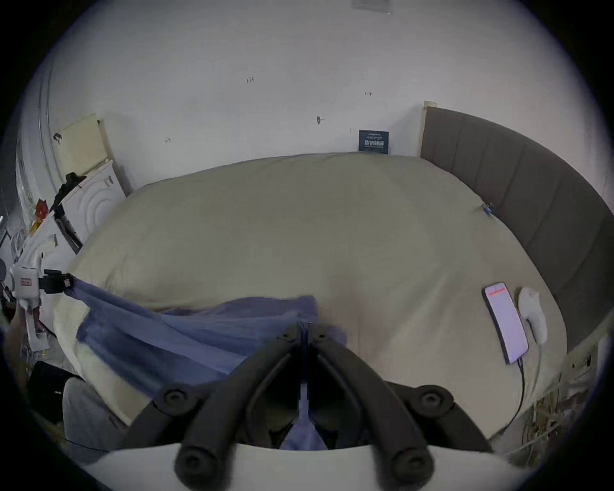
the surface at column 193, row 229 distance to camera ... 45cm.
farther of the surface at column 299, row 113 and the surface at column 149, row 244 ... The surface at column 299, row 113.
lens-to-surface at column 233, row 109 distance ... 76cm.
closer one (the surface at column 212, row 277, the surface at column 180, row 213) ... The surface at column 212, row 277.
the surface at column 319, row 149 camera range ... 94cm.
point-to-point distance the surface at column 149, row 244–the surface at column 193, row 229 ... 17cm.
Euclidean distance the surface at column 319, row 149 to the surface at column 212, row 277 ... 91cm.
the surface at column 233, row 109 distance from the surface at column 180, row 213 ... 68cm.
